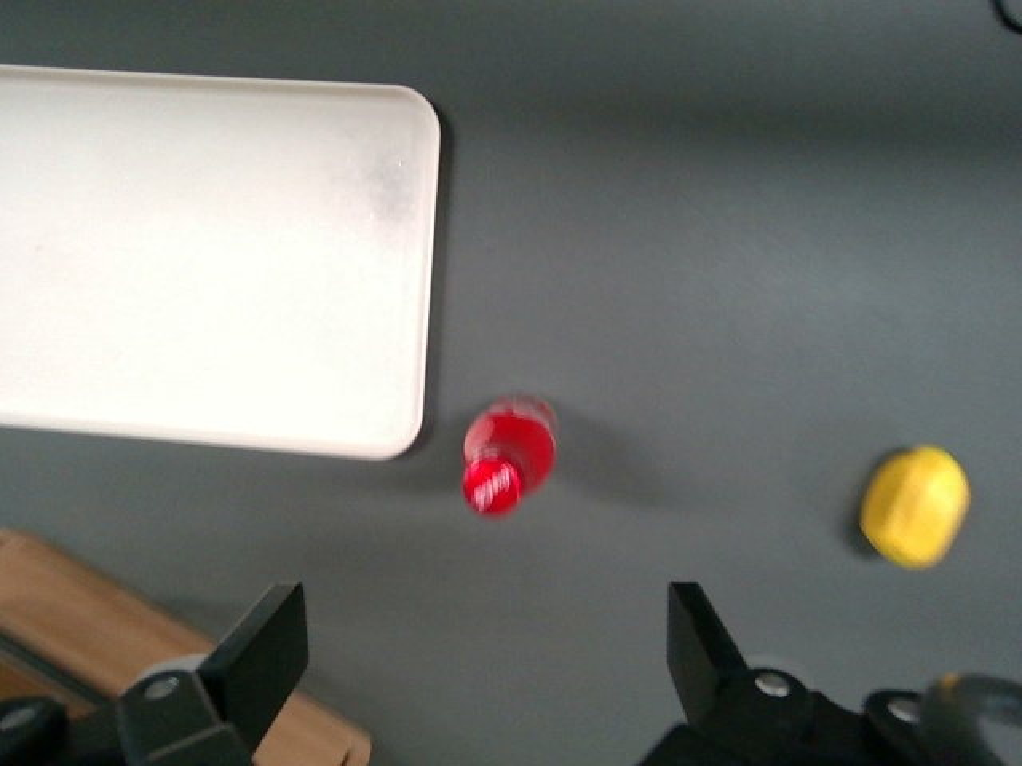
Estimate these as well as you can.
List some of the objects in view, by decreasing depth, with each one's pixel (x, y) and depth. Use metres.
white tray: [235, 262], 0.461 m
brown wooden box: [82, 623], 0.446 m
yellow object: [917, 501], 0.410 m
red bottle: [510, 449], 0.300 m

